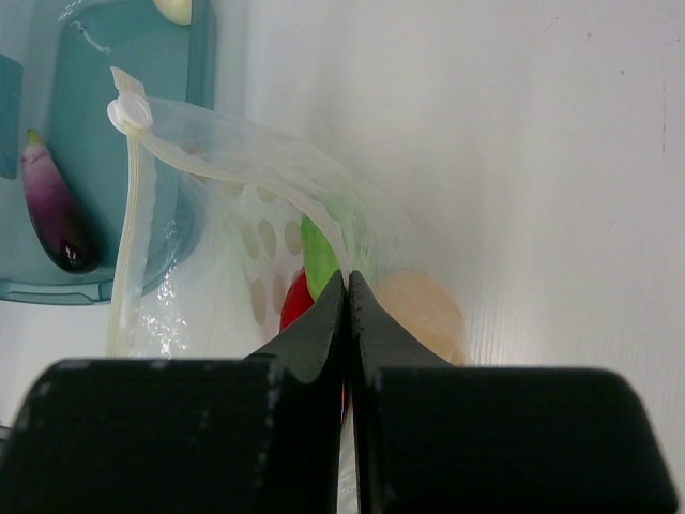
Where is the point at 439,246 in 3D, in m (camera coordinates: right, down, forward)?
(0.086, -0.012, 0.391)

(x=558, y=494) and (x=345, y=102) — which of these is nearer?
(x=558, y=494)

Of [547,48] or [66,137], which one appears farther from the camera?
[66,137]

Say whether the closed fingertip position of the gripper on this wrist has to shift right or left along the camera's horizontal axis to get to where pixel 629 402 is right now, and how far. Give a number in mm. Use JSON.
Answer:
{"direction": "right", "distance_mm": 24}

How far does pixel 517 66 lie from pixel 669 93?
13.8 centimetres

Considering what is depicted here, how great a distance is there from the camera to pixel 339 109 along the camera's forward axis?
41.9 centimetres

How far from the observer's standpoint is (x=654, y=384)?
0.355 meters

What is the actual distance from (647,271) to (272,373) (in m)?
0.427

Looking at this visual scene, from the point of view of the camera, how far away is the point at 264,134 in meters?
0.418

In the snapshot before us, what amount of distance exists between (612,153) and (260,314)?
1.180 feet

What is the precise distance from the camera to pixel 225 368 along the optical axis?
0.034 m

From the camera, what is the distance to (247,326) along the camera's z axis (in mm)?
397

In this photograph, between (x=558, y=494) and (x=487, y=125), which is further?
(x=487, y=125)

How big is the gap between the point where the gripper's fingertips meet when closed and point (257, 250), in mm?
266

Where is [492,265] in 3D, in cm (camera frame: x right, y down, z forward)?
(13.3, 0.5, 38.3)

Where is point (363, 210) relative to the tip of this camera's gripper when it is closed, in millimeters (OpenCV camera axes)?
(16, -62, 239)

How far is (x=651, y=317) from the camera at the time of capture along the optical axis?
362 millimetres

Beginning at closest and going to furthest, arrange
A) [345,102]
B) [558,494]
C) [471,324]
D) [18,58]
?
[558,494] → [471,324] → [345,102] → [18,58]

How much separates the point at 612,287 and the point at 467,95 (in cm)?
22.2

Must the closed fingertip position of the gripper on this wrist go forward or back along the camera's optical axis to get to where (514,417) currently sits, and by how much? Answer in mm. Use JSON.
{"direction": "back", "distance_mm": 118}

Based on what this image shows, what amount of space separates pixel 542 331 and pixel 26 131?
22.45 inches

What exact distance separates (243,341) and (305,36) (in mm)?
315

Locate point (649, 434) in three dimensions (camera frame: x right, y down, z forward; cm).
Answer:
(2.3, 1.3, 3.2)

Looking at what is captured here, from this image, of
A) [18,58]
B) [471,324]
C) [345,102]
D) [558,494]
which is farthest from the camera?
[18,58]

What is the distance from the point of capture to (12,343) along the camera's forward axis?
0.430m

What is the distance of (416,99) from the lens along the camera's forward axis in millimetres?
411

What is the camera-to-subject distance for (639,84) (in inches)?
15.21
